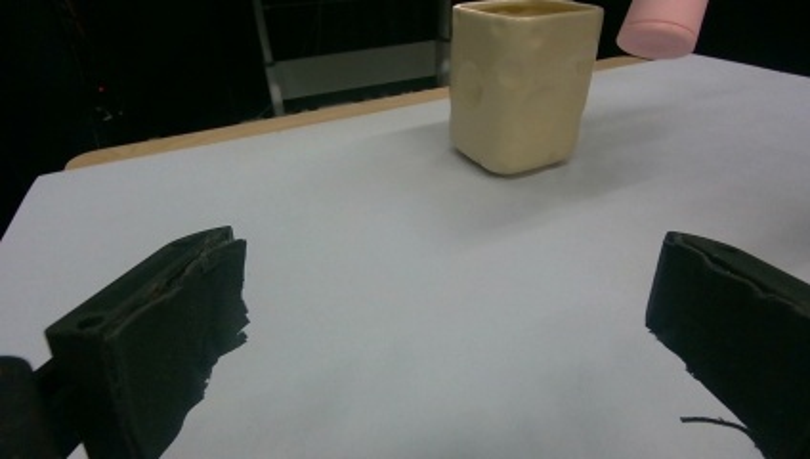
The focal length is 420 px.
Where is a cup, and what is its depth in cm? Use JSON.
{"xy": [524, 44], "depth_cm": 25.5}
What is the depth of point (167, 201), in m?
0.303
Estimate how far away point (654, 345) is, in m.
0.186
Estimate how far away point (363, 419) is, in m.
0.162
